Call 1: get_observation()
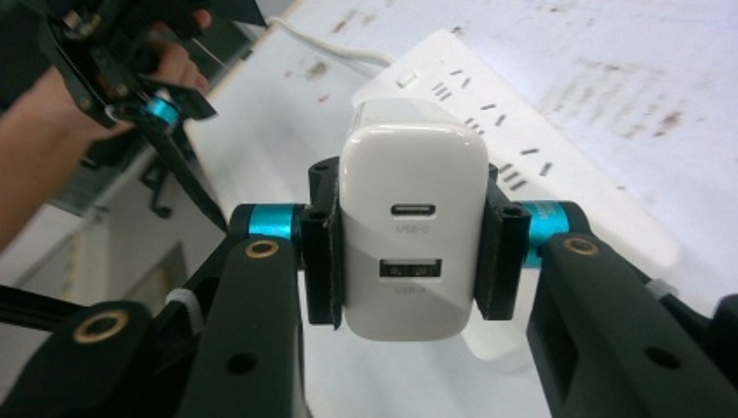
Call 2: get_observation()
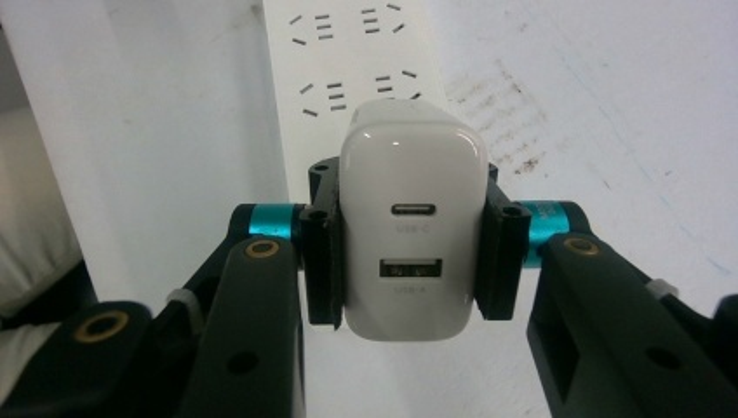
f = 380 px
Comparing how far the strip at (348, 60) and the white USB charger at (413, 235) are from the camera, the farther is the strip.
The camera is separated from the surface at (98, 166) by 20.8 cm.
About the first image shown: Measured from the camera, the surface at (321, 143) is 33.4 cm away.
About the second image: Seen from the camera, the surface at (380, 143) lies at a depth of 8.0 cm.
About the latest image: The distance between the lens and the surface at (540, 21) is 24.3 cm.
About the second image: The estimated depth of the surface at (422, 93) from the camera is 19.3 cm.
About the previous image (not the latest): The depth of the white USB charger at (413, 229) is 8.7 cm.
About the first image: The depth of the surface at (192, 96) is 20.6 cm.
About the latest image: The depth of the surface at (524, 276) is 20.2 cm.
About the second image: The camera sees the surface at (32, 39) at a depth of 22.6 cm.
